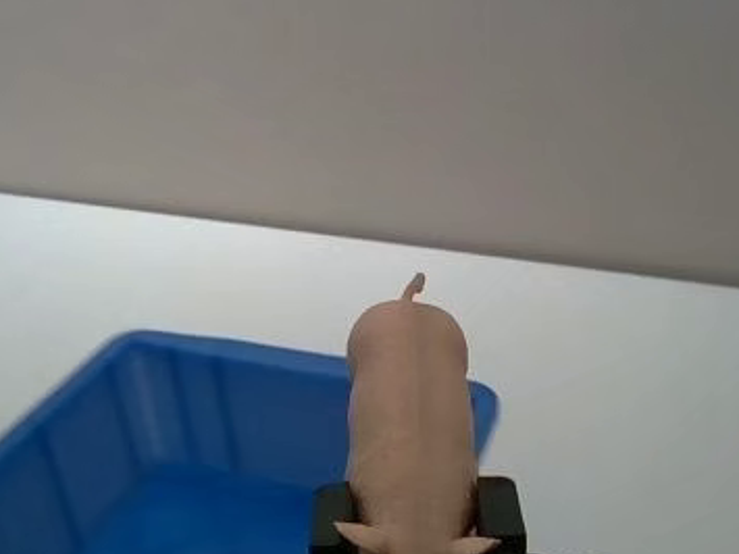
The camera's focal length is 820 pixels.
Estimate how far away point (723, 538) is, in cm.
35.0
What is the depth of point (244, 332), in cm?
50.8
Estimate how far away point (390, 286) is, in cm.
54.9
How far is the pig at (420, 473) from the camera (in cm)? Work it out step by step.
Physical size ≈ 2.5 cm
Edge pixels: (350, 485), (475, 465)
Apparent size = sqrt((475 - 350)^2 + (485 - 465)^2) = 127 px
Distance from the camera = focal length * physical size / apparent size = 820 * 2.5 / 127 = 16.1 cm
